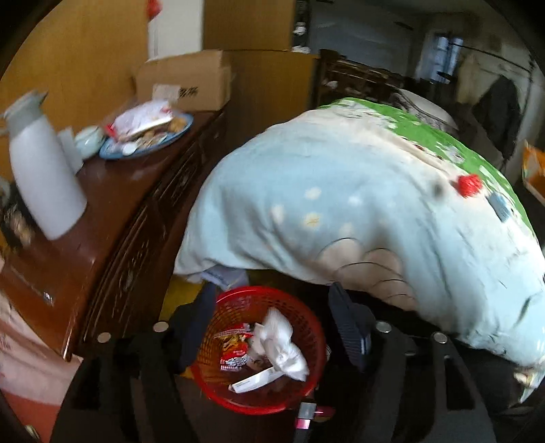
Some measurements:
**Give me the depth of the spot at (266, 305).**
Approx. 37.0 cm

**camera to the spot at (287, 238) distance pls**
Approx. 23.8 cm

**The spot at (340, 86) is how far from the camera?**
Approx. 150.3 cm

